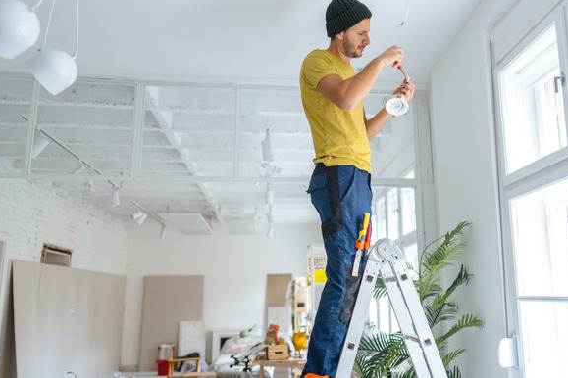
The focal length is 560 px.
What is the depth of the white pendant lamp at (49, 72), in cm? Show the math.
Endpoints: (38, 50), (71, 86)
Actual span ~ 19.1 cm
Span in the image = sqrt((71 - 38)**2 + (86 - 50)**2) = 49 px
Depth = focal length * actual span / span in the image = 560 * 19.1 / 49 = 218.3 cm
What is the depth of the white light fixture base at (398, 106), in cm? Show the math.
Endpoints: (384, 106), (409, 106)
Actual span ~ 10.6 cm
Span in the image = 409 - 384 = 25 px
Depth = focal length * actual span / span in the image = 560 * 10.6 / 25 = 237.4 cm
